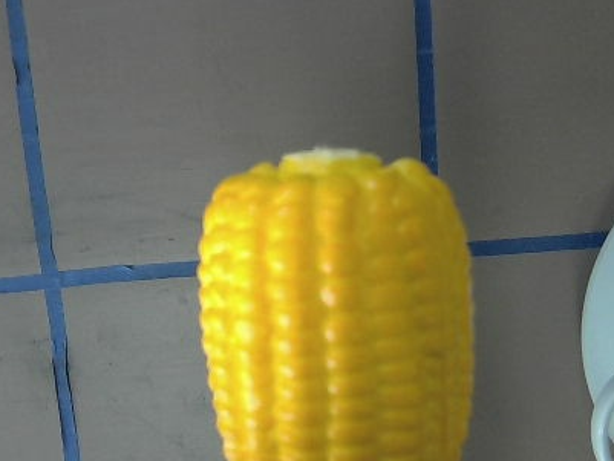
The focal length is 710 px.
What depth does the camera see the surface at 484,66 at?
42.7 cm or so.
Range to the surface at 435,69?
It's 42.6 cm away.
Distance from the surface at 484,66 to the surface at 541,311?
About 15.6 cm, straight-line.
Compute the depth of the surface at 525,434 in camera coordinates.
Maybe 46.1 cm.
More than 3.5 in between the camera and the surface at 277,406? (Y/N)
Y.
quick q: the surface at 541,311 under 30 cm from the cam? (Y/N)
N.
